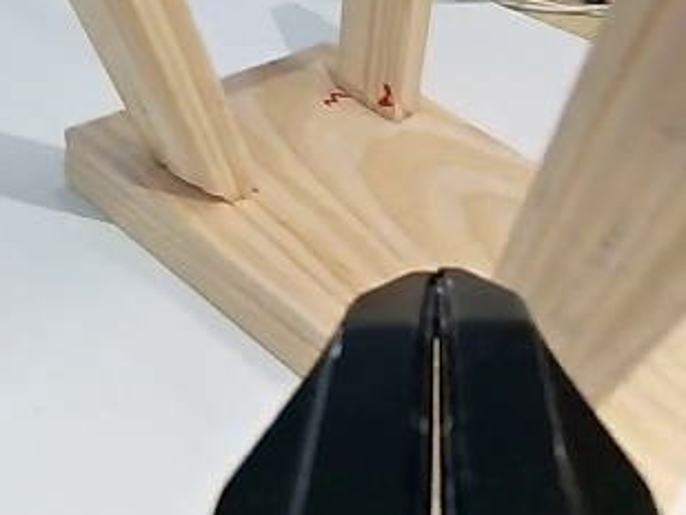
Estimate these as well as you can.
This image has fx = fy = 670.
please estimate depth for the surface at (276, 76) About 30.5 cm
How long would a straight line from the surface at (276, 76) to the surface at (54, 116) be? About 9.3 cm
In this image, which is closer: the surface at (631, 36) or the surface at (14, 382)? The surface at (631, 36)
